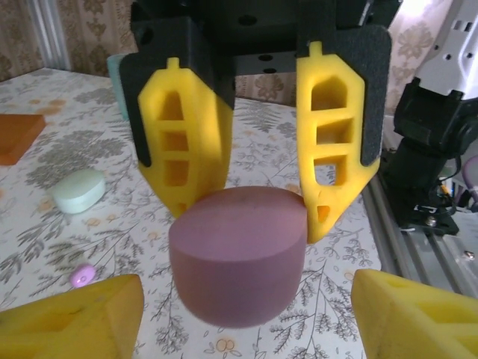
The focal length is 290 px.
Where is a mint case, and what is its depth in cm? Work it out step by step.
Location: (77, 190)
Edge pixels: (57, 204), (103, 176)
Apparent size = √((103 − 57)² + (204 − 176)²) = 54 px
Actual size ≈ 5.5 cm
Distance = focal length × actual size ÷ apparent size = 290 × 5.5 ÷ 54 = 29.5 cm
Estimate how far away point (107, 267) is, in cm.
26.6
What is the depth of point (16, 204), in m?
0.32
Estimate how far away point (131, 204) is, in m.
0.34
